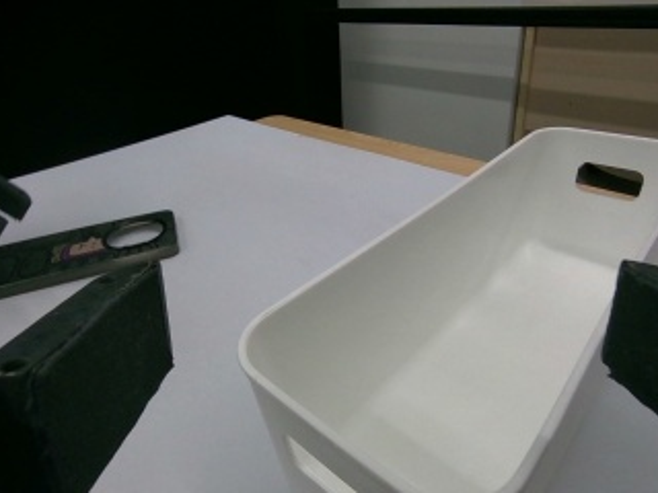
Q: is the spot at pixel (611, 241) further away than 5in from cam
Options: Yes | No
A: Yes
Q: is the white plastic bin at (484, 309) further away than 20in from cam
Options: No | Yes
A: No
Q: is the spot at pixel (628, 185) further away than 100in from cam
Options: Yes | No
A: No
Q: is the spot at pixel (330, 107) further away than 50in from cam
Options: No | Yes
A: Yes
Q: is the spot at pixel (414, 325) further away than 8in from cam
Options: Yes | No
A: Yes
